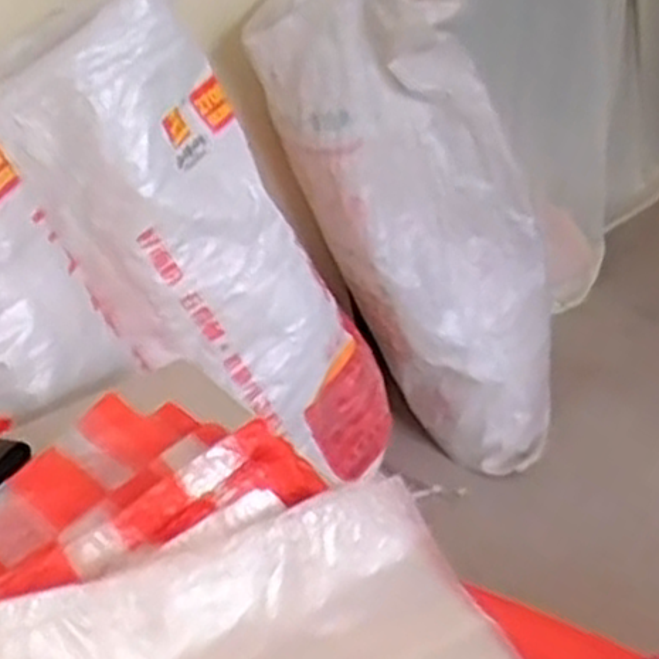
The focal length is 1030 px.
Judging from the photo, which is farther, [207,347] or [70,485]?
[207,347]

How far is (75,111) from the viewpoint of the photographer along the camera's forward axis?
1008 mm

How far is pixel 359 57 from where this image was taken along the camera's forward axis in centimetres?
115.0

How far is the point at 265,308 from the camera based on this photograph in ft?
3.760

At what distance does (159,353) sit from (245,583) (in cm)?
61.1

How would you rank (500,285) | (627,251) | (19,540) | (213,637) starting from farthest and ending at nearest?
(627,251), (500,285), (19,540), (213,637)

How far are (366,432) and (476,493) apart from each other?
6.80 inches

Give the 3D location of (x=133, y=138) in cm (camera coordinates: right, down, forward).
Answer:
(-19.3, -19.0, 102.9)

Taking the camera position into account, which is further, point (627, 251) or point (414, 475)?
point (627, 251)

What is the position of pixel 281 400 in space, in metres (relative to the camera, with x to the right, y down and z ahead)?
(-0.055, 0.082, 1.195)

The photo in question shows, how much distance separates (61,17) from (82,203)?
9.80 inches

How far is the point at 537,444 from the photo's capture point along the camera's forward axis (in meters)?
1.404

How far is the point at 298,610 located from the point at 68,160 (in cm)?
63.2

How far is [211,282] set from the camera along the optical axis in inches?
44.53

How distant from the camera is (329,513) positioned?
0.576 metres

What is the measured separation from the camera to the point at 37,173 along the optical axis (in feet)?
3.485

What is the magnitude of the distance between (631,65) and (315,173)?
100.0cm

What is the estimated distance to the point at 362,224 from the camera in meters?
1.289

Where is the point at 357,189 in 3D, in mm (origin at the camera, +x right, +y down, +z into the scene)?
(35, -172, 1255)

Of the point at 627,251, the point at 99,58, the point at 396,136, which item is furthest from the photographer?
the point at 627,251

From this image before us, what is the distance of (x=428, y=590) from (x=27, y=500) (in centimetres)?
25.6

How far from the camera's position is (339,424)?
128.0 cm

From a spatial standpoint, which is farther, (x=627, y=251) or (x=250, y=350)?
(x=627, y=251)
